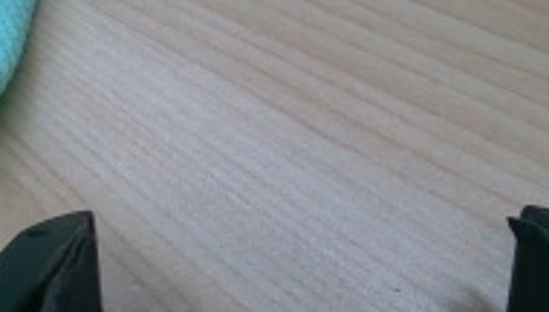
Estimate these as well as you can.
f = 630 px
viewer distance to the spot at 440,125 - 13.0 cm
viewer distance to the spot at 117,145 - 12.4 cm
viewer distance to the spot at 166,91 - 13.3 cm
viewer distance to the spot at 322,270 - 11.1 cm
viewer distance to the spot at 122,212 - 11.6 cm
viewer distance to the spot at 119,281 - 10.8 cm
